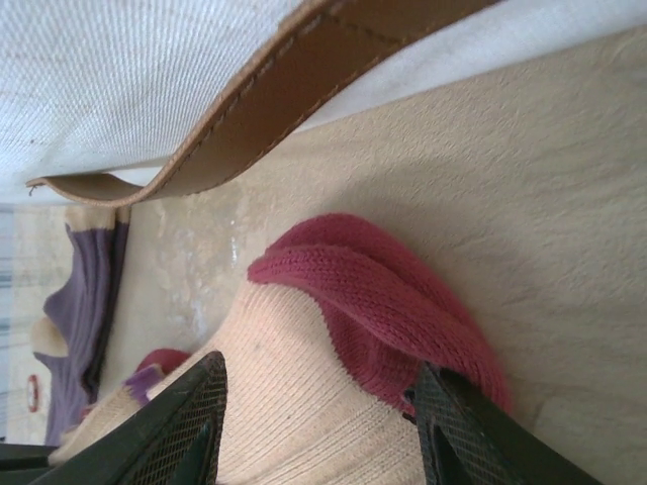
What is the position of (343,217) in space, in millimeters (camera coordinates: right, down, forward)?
(6, -6, 107)

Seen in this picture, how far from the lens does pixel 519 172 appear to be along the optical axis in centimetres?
8.7

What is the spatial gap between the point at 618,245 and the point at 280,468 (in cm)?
11.2

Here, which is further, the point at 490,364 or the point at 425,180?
the point at 425,180

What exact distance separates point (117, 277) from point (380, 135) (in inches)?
8.25

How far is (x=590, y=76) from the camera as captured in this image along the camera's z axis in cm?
7.8

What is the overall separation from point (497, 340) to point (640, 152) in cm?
4.6

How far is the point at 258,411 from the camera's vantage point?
0.130m

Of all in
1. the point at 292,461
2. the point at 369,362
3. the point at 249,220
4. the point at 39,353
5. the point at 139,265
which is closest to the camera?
the point at 369,362

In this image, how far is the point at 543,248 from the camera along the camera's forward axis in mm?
83

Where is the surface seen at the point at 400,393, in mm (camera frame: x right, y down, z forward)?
(19, 36, 94)

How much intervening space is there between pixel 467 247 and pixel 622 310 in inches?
1.27

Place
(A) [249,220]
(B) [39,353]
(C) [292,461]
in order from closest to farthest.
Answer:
(C) [292,461], (A) [249,220], (B) [39,353]

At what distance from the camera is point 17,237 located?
1.788 feet

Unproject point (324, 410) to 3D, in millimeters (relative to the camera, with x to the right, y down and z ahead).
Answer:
(1, 48, 113)

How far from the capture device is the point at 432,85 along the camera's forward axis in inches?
3.97

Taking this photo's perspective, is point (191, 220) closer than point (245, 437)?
No

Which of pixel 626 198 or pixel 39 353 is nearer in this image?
pixel 626 198

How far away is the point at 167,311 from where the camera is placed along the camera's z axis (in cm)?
20.7

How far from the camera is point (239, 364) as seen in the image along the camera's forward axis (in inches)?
5.41

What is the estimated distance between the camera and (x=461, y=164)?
96 mm

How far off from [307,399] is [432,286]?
0.168 feet
